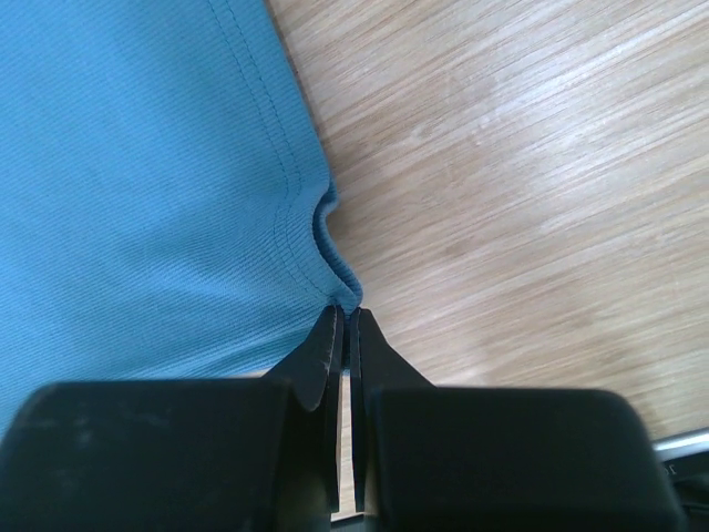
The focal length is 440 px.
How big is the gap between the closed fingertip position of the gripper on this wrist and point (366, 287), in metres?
0.031

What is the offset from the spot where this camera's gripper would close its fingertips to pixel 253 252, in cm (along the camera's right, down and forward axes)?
(-3.5, -2.3, 1.1)

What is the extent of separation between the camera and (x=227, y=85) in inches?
5.75

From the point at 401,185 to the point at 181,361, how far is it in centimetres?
12.2

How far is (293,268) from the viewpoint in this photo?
156mm

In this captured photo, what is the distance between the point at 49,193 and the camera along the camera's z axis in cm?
16.6

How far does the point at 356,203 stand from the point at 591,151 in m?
0.083

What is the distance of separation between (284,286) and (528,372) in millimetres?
112

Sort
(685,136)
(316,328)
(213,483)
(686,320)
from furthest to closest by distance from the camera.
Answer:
(686,320)
(685,136)
(316,328)
(213,483)

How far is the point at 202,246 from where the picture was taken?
0.549ft

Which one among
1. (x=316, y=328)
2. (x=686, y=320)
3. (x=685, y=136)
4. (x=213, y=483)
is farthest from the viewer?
(x=686, y=320)

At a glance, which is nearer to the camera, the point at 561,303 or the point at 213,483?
the point at 213,483

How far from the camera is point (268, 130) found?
0.495 ft

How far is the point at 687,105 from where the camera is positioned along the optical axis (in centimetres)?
13.6

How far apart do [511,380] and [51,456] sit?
187mm

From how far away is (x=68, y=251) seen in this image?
175mm

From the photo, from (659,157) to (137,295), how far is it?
0.201m

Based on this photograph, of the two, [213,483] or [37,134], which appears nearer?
[213,483]

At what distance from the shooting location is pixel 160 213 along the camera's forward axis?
6.45 inches

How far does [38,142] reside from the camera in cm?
15.8

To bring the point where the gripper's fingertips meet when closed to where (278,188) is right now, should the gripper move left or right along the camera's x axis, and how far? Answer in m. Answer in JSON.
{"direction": "left", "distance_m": 0.025}

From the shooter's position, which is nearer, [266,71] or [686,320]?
[266,71]

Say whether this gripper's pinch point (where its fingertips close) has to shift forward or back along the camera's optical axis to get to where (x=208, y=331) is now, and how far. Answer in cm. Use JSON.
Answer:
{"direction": "forward", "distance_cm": 3.2}

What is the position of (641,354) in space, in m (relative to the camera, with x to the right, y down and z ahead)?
(0.118, 0.037, 0.177)

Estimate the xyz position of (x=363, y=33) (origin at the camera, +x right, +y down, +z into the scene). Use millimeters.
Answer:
(2, -74, 137)

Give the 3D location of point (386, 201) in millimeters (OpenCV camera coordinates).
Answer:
(11, -24, 161)

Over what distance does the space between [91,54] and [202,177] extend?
5.3 centimetres
